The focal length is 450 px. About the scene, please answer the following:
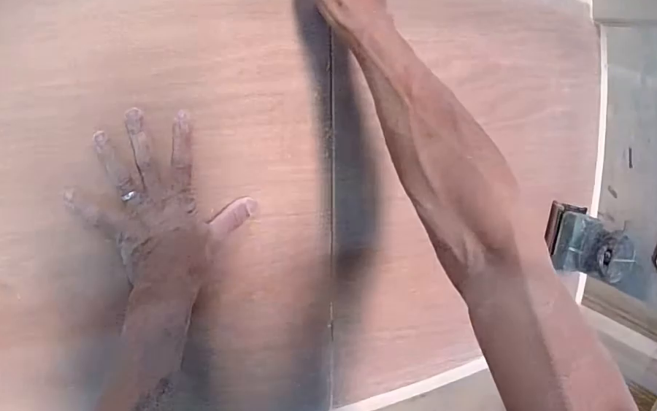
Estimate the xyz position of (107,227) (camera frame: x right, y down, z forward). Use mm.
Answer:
(-191, 15, 355)

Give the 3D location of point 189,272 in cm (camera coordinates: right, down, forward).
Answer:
(-11.2, 5.3, 34.6)

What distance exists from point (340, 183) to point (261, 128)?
10.7 centimetres

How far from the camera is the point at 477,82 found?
0.522 metres

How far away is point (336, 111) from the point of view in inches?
18.19

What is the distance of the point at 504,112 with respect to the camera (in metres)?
0.556

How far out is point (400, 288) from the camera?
0.545 metres

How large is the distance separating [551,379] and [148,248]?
0.312 meters

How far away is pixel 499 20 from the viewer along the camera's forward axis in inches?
21.01

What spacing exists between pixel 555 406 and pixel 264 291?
335 millimetres

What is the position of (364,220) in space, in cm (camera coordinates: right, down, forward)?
(4.0, 1.7, 50.4)

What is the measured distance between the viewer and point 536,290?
230 millimetres

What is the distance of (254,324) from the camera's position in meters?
0.463

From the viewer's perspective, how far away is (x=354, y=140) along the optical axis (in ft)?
1.564

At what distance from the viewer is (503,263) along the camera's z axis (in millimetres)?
262
